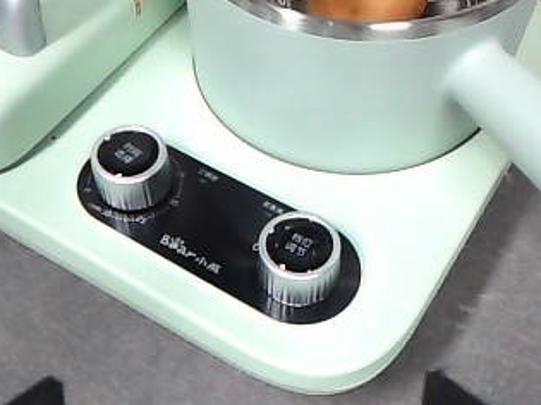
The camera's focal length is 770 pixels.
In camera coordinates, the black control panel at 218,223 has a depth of 33.1cm.
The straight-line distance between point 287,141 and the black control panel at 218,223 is 4.8cm.
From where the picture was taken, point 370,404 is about 34.3cm away.
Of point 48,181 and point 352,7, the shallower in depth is point 352,7.
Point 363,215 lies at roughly 33.8cm from the camera.
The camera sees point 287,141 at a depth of 34.2cm.
